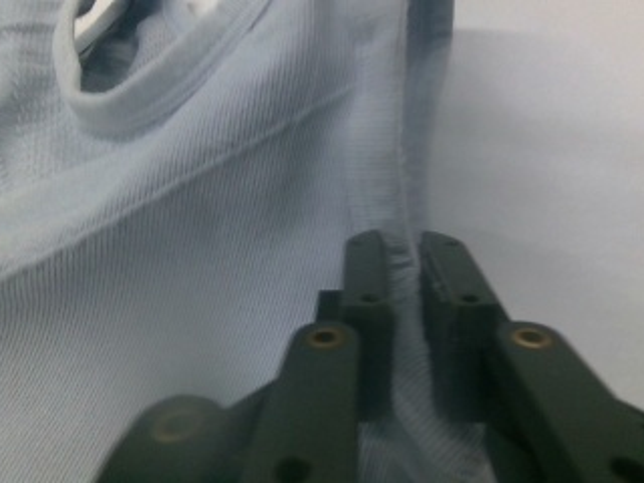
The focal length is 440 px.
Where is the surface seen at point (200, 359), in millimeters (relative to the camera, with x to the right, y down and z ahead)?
(-33, 33, 125)

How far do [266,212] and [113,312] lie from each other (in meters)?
0.056

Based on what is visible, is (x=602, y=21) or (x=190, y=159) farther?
(x=602, y=21)

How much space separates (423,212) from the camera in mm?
143

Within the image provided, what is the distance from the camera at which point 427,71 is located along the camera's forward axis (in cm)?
17.3

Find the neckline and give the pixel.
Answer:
(151, 95)

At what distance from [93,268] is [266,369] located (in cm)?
6.6

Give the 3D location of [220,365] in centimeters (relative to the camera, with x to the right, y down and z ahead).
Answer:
(-2.7, 3.4, 12.1)

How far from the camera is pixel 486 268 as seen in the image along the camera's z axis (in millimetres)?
127

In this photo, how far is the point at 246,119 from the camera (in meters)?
0.128

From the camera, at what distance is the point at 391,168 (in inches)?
4.63

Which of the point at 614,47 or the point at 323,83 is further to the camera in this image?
the point at 614,47

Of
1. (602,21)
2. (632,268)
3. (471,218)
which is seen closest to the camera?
(632,268)

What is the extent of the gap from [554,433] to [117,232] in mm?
127

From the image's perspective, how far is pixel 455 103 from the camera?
16.3cm

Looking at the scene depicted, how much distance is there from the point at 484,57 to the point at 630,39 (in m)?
0.055

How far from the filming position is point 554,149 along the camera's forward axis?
14.1 cm

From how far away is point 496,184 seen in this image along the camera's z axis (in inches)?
5.55
